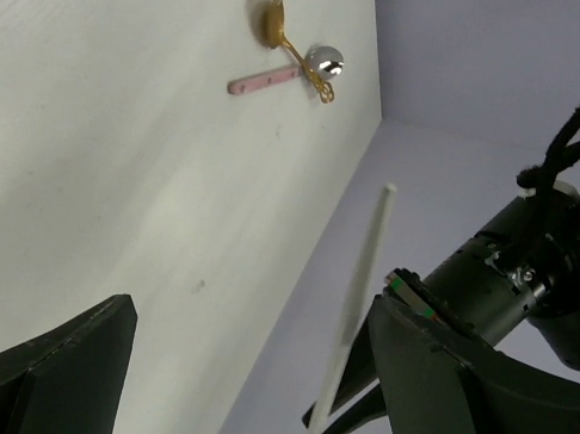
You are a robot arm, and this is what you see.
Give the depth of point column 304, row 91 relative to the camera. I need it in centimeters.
57.3 centimeters.
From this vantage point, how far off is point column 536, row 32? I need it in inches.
26.7 inches.
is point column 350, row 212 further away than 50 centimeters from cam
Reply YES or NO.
YES.
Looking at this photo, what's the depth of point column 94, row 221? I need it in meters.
0.324 meters.
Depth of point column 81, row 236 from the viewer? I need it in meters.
0.317 meters.
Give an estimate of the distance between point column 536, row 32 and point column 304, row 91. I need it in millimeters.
348 millimeters.
